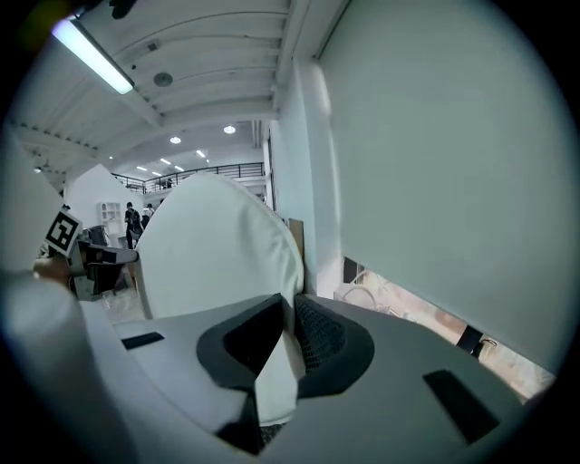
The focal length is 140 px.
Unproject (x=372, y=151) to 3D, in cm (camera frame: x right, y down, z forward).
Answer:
(43.0, -40.4, 57.9)

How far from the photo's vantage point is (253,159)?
653.6 cm

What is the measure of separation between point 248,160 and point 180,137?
3.58 meters

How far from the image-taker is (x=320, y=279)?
103.2cm

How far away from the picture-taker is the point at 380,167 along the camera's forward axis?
0.55m

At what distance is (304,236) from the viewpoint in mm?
1301

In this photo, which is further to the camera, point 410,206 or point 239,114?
point 239,114

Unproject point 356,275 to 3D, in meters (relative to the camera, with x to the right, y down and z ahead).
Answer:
(0.582, 0.383, 1.058)

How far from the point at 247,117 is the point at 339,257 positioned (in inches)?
91.43

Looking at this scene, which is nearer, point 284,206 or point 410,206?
point 410,206

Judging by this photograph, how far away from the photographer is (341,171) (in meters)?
0.88

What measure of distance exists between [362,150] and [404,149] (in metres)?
0.27

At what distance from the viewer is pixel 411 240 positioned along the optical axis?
440 millimetres

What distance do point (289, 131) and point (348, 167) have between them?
945mm

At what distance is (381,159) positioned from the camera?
1.740 feet

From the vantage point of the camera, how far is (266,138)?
18.801ft

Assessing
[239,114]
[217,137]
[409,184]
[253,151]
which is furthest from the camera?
[253,151]

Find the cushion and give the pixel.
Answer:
[217, 255]
